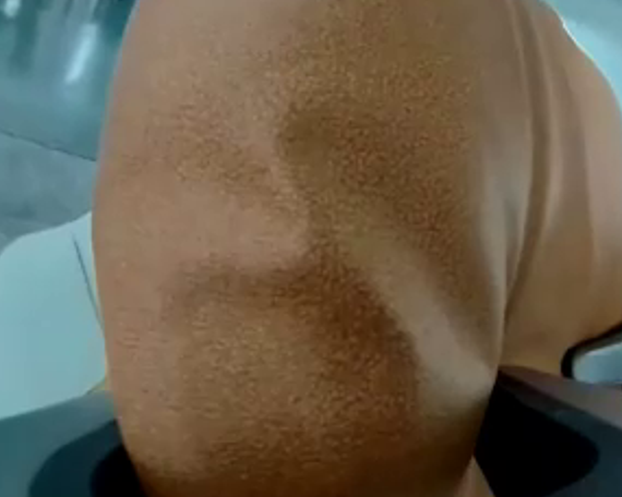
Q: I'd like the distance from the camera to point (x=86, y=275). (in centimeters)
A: about 55.3 cm
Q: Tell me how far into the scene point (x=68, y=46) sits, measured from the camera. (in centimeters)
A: about 135.2 cm
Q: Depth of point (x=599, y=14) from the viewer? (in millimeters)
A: about 1789 mm
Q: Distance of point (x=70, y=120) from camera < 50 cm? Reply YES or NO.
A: NO
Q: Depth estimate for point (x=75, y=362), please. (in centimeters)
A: about 46.8 cm
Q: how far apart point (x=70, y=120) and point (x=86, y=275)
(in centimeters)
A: about 78.1 cm
